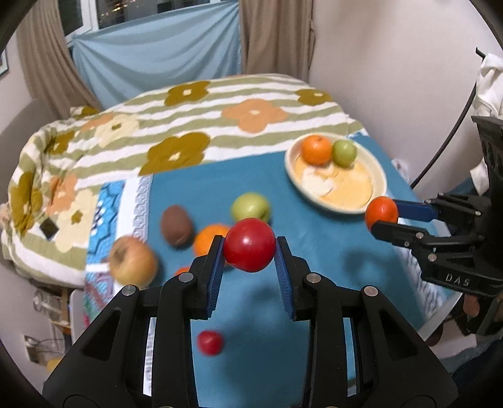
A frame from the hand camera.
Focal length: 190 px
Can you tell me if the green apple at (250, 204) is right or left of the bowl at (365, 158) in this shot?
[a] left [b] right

a

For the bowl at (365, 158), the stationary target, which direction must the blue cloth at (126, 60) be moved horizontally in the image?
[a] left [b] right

b

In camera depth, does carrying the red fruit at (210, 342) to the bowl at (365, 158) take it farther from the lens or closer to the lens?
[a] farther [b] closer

a

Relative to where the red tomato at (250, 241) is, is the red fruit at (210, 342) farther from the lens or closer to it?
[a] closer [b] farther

b

